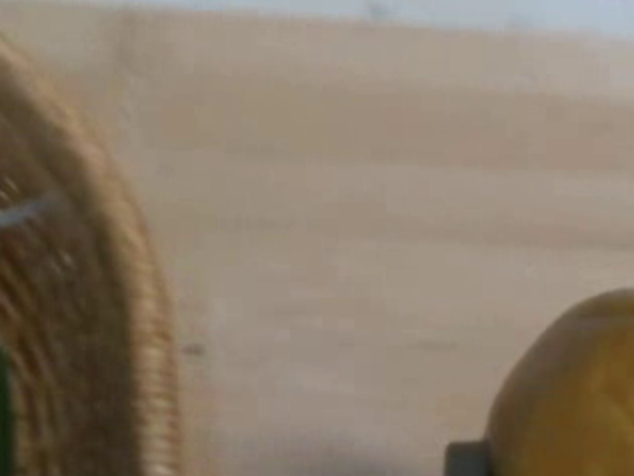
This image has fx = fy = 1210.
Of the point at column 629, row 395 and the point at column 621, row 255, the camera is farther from the point at column 621, row 255.
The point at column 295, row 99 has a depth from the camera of 358mm.
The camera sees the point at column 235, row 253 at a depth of 340mm.
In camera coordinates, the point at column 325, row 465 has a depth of 318mm.
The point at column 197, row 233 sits 342mm from the camera.
